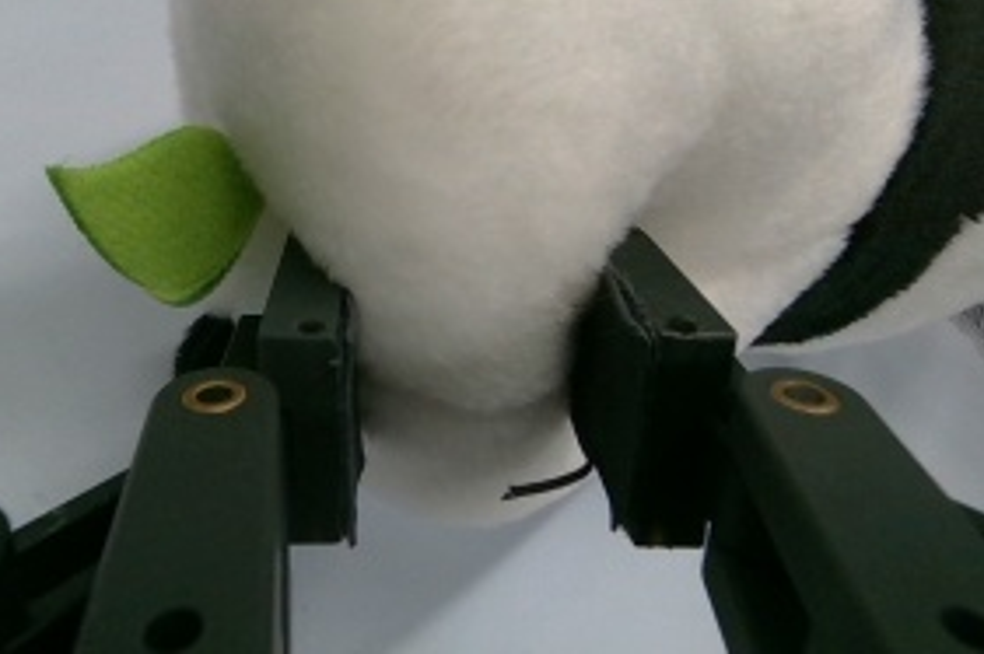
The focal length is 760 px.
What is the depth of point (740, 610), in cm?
6.9
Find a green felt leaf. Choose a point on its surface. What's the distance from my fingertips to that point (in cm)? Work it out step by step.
Where the fingertips would meet: at (464, 278), depth ≈ 11.2 cm
Green felt leaf: at (162, 211), depth ≈ 9.0 cm
Ahead = object depth - fingertip depth = 9.0 - 11.2 = -2.2 cm
Right of the fingertips ≈ -3.8 cm
Down from the fingertips ≈ -0.9 cm
Straight-line distance = √(ahead² + right² + down²) = √((-2.2)² + (-3.8)² + (-0.9)²) = 4.5 cm
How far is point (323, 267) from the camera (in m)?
0.091
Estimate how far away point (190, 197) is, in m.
0.092
